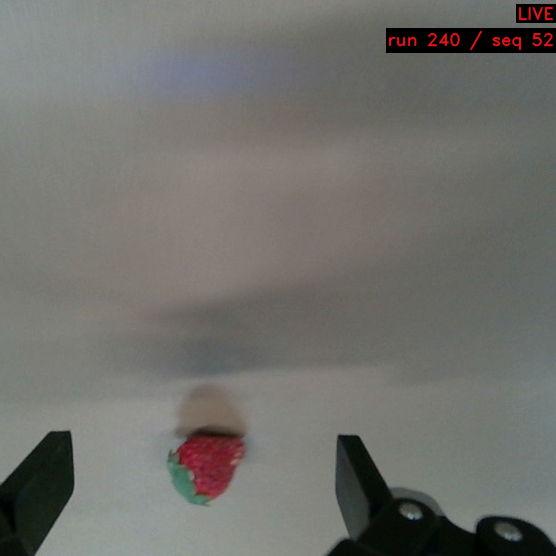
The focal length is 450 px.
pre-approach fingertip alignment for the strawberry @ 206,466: 0.3 centimeters to the left and 2.9 centimeters down
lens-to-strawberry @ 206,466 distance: 20.2 centimeters
